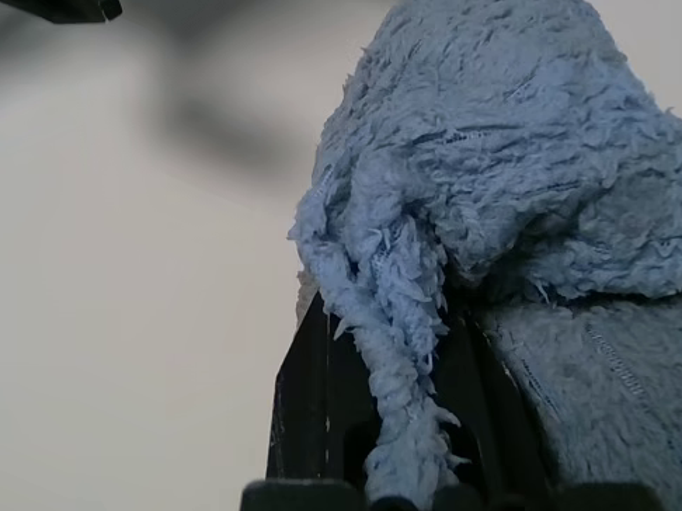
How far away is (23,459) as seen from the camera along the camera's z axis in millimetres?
143

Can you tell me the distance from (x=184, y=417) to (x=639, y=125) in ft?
0.376

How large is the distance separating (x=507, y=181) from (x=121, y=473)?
0.112 metres

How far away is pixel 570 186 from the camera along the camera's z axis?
0.266 feet

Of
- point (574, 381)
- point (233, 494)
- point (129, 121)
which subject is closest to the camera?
point (574, 381)

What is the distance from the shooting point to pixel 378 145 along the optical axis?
0.288ft

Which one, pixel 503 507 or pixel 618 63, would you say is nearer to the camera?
pixel 503 507

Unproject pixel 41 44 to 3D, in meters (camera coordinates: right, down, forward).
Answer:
(-0.130, -0.092, 0.235)

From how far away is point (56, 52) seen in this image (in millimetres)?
228

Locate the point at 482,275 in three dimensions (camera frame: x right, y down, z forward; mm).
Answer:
(23, 3, 91)

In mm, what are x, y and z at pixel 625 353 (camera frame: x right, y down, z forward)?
(43, 15, 84)

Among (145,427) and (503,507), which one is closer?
(503,507)

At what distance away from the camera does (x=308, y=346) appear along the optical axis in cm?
9.2

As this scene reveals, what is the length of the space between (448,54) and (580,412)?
0.061 m

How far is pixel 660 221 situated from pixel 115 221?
15.0cm

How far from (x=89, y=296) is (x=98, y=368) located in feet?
0.080

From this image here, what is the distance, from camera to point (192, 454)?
0.130 metres

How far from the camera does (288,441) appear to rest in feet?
0.256

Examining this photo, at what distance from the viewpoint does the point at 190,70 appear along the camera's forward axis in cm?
19.6

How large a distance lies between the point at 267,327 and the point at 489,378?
0.068m

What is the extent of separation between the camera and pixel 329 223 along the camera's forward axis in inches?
3.58

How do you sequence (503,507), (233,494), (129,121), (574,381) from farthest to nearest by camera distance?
(129,121)
(233,494)
(574,381)
(503,507)

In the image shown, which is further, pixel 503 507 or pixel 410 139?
pixel 410 139
